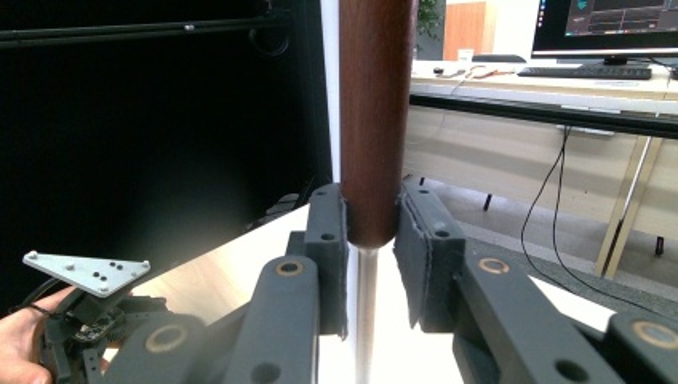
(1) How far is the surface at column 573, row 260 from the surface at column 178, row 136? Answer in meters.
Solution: 1.707 meters or so.
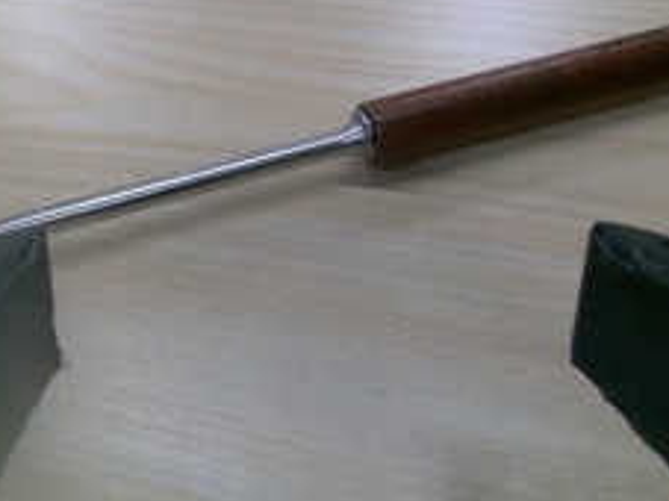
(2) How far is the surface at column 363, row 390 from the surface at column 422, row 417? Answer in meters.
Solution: 0.013 meters or so.
